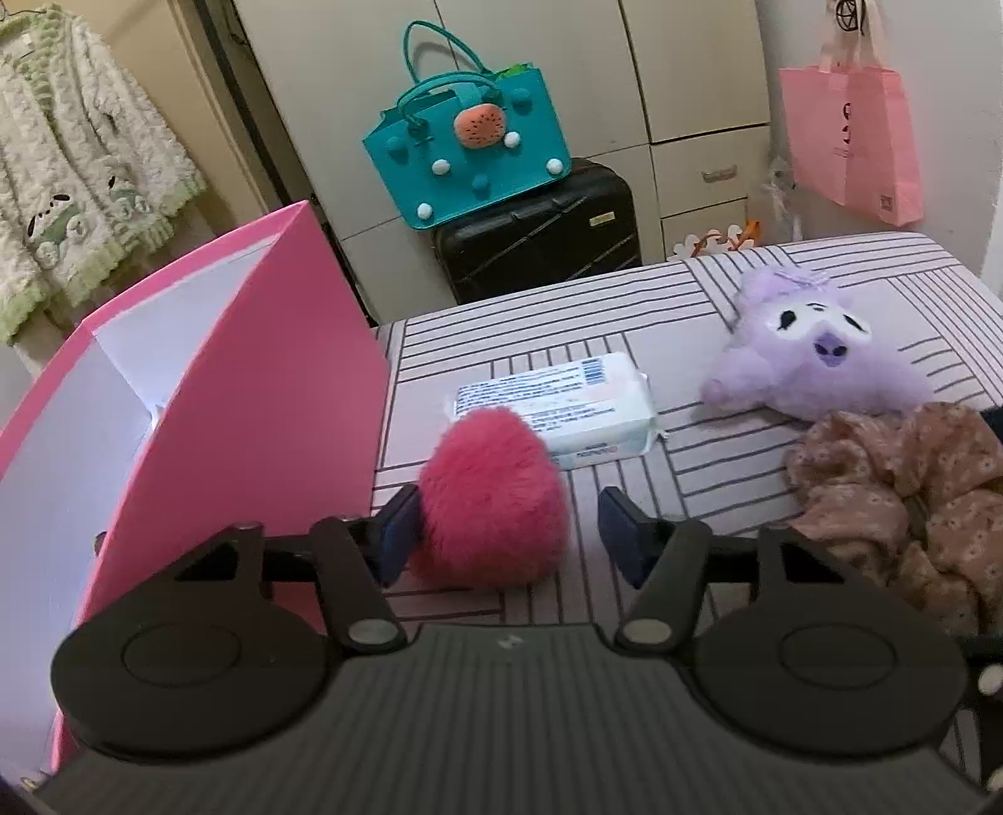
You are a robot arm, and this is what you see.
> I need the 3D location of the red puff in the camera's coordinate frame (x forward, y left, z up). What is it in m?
0.139, 0.005, -0.029
